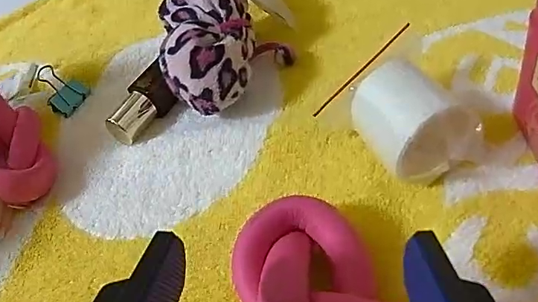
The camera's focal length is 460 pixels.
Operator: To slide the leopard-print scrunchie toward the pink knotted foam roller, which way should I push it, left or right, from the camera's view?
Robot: right
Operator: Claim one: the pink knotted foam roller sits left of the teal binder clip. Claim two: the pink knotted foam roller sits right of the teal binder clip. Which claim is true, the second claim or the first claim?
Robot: the second claim
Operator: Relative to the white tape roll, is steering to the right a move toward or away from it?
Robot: toward
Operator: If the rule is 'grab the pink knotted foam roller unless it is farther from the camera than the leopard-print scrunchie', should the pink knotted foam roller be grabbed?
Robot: yes
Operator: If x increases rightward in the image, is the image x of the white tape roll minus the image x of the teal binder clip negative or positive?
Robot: positive
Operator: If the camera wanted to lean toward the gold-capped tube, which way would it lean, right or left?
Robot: left
